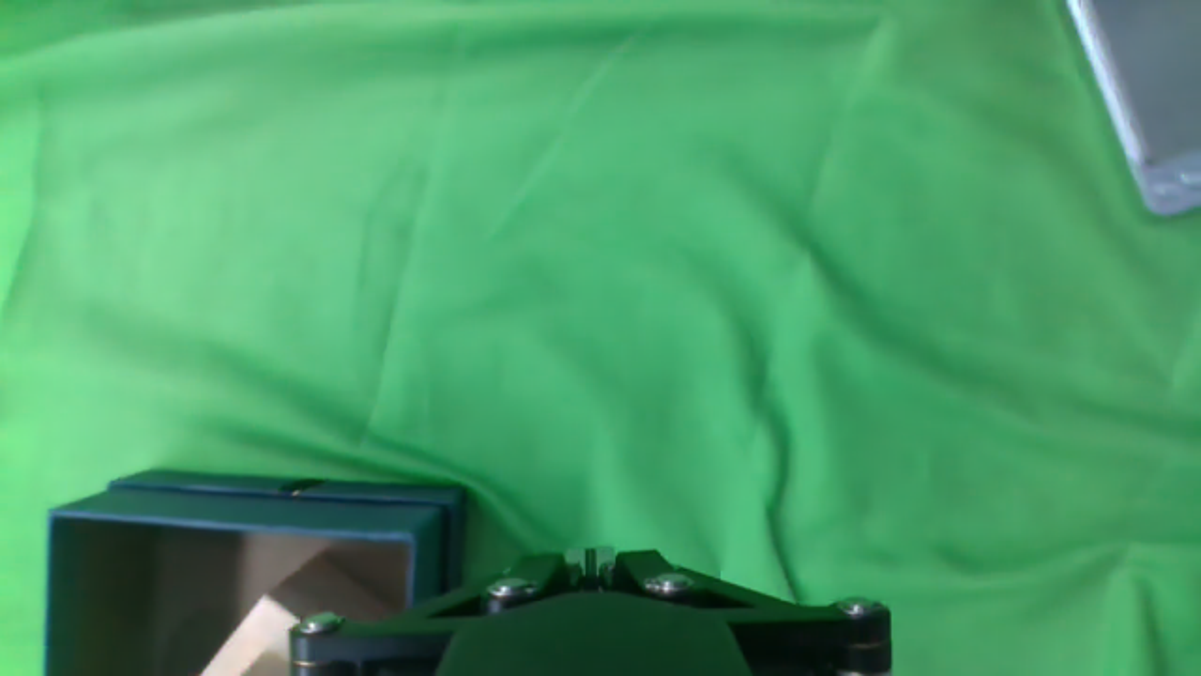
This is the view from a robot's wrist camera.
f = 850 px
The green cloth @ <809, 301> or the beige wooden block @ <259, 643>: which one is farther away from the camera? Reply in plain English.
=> The green cloth is more distant.
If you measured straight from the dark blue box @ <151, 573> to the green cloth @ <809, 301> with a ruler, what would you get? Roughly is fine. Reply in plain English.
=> That's roughly 333mm.
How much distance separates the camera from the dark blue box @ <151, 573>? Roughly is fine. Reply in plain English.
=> 399mm or so.
